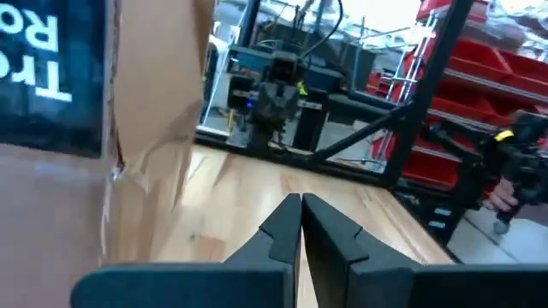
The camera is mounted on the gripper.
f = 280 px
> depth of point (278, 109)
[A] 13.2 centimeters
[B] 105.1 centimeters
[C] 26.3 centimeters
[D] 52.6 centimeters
D
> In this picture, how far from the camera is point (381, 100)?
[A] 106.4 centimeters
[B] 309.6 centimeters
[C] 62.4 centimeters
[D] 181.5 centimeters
A
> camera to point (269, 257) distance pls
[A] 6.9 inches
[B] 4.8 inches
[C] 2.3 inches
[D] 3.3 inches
C
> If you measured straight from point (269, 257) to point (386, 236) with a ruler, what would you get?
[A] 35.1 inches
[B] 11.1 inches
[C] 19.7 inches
C
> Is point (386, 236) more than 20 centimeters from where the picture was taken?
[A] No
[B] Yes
B
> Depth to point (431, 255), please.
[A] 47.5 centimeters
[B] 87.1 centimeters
A
